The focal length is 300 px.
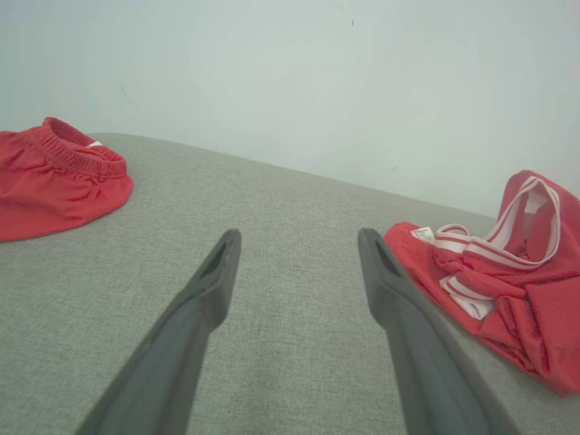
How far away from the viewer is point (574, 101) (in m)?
0.590

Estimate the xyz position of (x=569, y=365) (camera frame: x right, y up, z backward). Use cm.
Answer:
(21.8, -11.5, -20.9)

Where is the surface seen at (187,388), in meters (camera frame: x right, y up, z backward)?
(-0.024, -0.041, -0.069)

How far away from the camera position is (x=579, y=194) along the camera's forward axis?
2.246 feet

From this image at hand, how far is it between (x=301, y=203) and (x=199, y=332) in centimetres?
30.9

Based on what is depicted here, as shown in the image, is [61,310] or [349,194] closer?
[61,310]

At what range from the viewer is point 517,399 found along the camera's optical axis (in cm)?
21.5

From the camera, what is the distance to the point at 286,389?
0.616ft

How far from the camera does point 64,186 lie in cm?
26.3

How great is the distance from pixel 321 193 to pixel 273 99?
29.2 centimetres

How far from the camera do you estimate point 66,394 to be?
0.528 feet

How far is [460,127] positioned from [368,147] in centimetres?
19.8

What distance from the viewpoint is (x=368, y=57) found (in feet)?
1.884

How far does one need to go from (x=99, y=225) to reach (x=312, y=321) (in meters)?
0.208

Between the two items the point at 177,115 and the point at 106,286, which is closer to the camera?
the point at 106,286

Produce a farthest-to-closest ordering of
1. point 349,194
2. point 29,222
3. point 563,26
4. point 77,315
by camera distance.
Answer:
point 563,26 > point 349,194 > point 29,222 > point 77,315

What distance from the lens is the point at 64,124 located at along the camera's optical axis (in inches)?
14.58

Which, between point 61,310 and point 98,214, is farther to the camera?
point 98,214

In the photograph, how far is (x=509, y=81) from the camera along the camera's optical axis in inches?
22.92

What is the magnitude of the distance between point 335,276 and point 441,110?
1.696 feet

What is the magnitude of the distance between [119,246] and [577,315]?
38.0 cm

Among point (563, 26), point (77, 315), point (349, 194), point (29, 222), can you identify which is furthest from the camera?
point (563, 26)

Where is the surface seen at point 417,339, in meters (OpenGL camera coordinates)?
(0.030, -0.028, -0.066)
